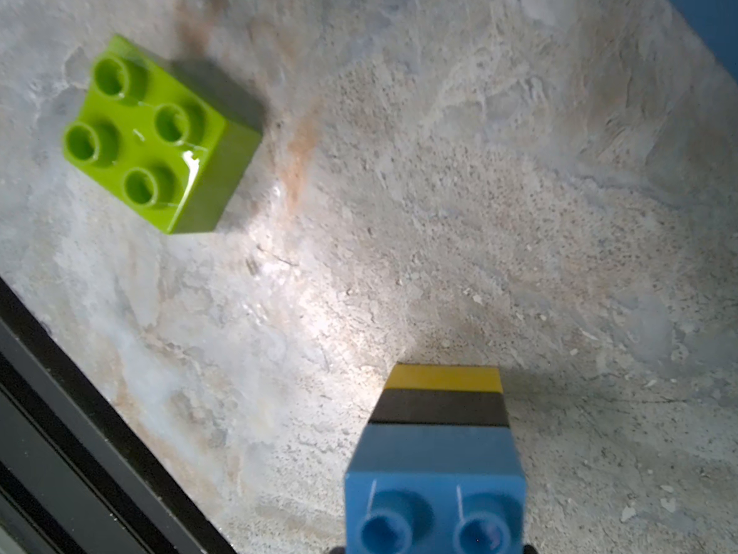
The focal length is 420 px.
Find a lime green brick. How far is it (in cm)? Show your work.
Pixel: (161, 150)
Opposite edges: (117, 197), (192, 91)
Apparent size = √((192 - 117)² + (197 - 91)²) = 130 px
Actual size ≈ 2.9 cm
Distance from the camera = focal length × actual size / apparent size = 420 × 2.9 / 130 = 9.4 cm
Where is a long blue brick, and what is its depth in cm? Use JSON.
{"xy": [433, 481], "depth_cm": 7.5}
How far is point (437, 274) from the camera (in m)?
0.117
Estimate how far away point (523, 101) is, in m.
0.105
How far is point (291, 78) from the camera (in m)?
0.107
